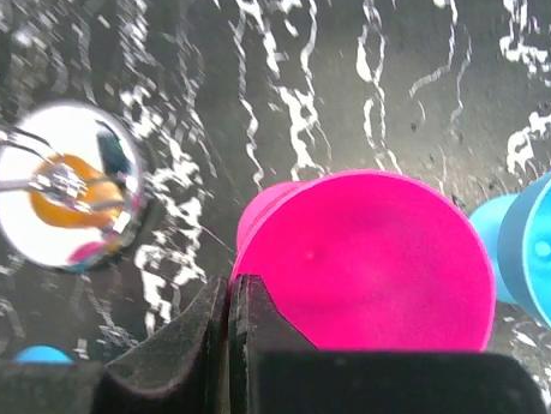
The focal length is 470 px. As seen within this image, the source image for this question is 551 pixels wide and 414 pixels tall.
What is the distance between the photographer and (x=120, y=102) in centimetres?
39.7

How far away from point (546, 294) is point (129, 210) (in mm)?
288

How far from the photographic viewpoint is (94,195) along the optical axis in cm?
37.4

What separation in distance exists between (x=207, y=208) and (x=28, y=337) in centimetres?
19.9

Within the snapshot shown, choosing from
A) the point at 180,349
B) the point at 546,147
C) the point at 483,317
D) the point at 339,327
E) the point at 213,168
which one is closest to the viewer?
the point at 180,349

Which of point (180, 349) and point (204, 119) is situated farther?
point (204, 119)

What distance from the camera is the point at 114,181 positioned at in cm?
37.3

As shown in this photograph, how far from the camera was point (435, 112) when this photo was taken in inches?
13.49

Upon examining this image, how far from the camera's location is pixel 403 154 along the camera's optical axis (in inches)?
13.56

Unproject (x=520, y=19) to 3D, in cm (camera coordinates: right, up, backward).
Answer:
(16.9, 12.9, -33.6)

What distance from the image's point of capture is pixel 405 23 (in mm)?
353

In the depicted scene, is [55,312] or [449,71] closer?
[449,71]

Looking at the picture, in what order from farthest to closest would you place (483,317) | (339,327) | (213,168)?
(213,168) → (339,327) → (483,317)

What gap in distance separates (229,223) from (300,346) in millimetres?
286

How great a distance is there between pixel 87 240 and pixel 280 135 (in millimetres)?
175

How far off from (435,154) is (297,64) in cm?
12.3

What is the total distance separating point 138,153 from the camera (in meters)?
0.38

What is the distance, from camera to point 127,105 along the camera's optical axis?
0.40 m

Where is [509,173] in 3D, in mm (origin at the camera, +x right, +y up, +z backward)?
(160, 23, -328)

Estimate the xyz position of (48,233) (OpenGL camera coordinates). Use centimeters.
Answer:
(-18.7, -2.2, -38.0)

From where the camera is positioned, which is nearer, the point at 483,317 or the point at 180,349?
the point at 180,349

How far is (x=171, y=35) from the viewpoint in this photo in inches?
15.47

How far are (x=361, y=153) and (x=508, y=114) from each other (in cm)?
10.2
